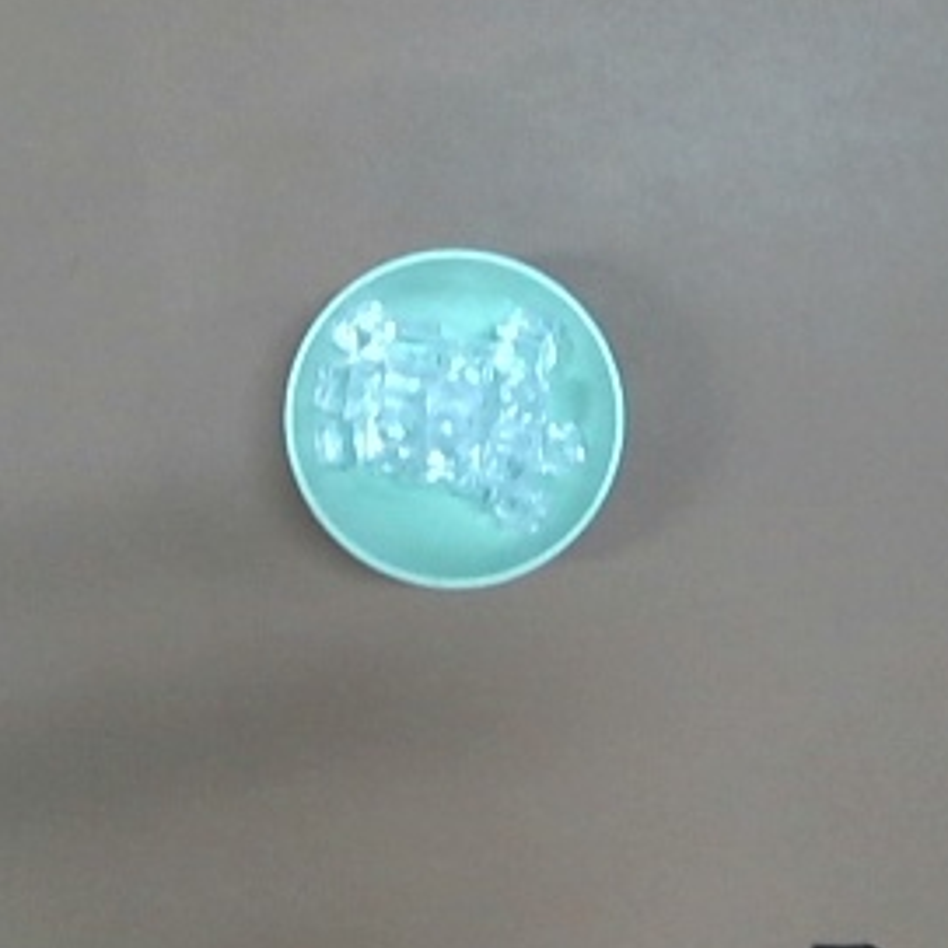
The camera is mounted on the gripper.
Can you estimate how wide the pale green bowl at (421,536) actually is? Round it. ~14 cm
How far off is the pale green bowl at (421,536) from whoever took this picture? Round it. ~57 cm
